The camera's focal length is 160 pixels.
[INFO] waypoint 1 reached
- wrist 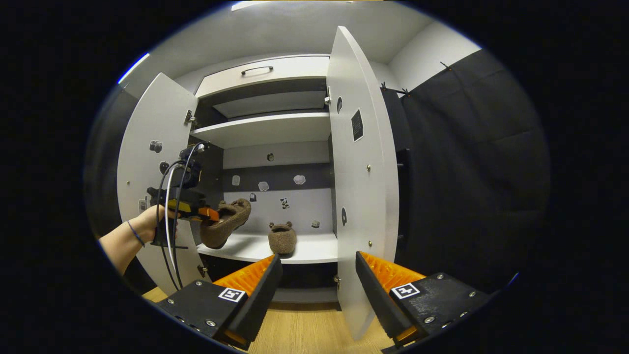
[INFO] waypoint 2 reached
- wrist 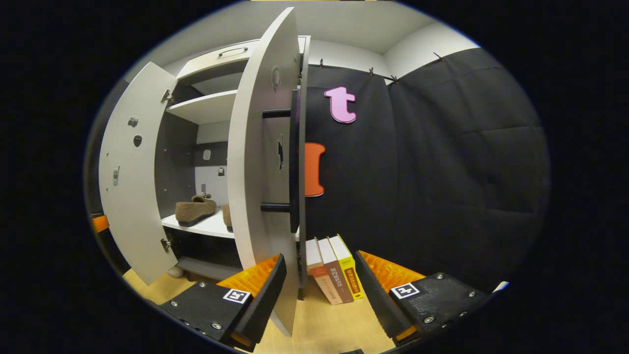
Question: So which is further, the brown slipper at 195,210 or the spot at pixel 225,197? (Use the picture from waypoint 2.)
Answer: The spot at pixel 225,197

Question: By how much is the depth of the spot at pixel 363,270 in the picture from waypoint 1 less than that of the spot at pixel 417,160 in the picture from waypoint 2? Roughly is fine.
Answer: 67 centimeters

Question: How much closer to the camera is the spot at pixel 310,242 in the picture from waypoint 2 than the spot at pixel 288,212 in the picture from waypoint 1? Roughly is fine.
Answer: 12 centimeters

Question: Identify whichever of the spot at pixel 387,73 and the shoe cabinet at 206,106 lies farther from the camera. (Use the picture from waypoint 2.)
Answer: The spot at pixel 387,73

